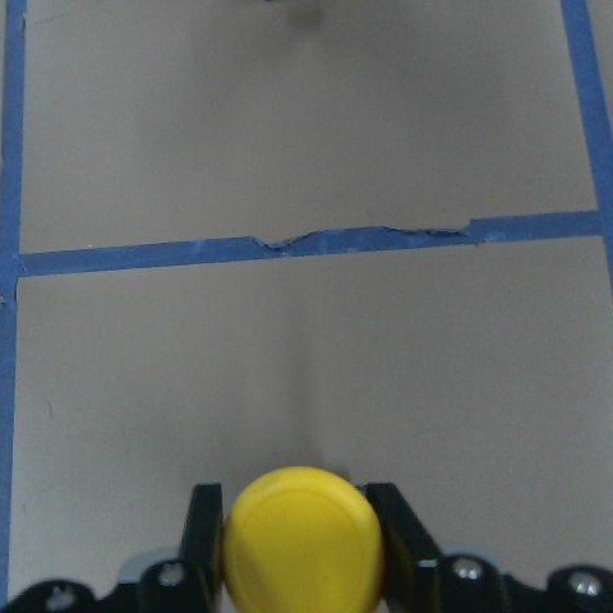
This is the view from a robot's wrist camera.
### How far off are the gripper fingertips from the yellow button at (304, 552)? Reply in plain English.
Straight-line range from the fingertips to the yellow button at (304, 552): 1.5 cm.

